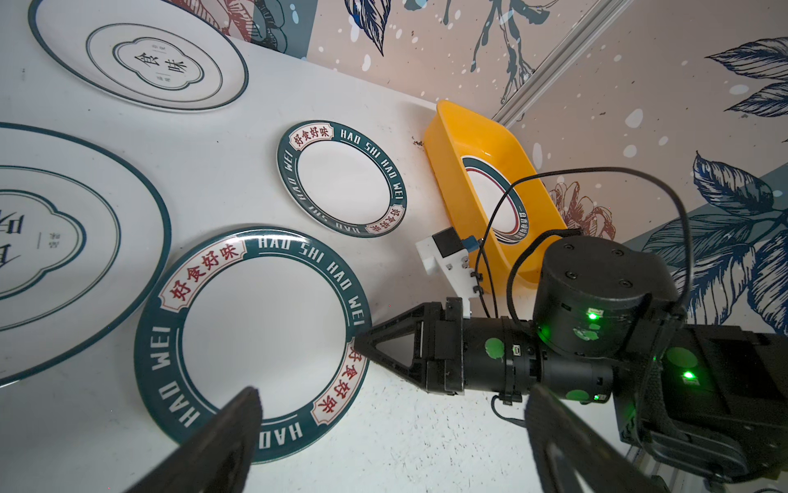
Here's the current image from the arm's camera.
Query: Relative to the white plate at pixel (x=83, y=211), is steering to the right a move toward or away from it?
A. away from
B. toward
Result: A
Query: Which vertical line of a 3x3 composition grid lies farther from the white plate at pixel (x=83, y=211): left or right?
A. right
B. left
Result: A
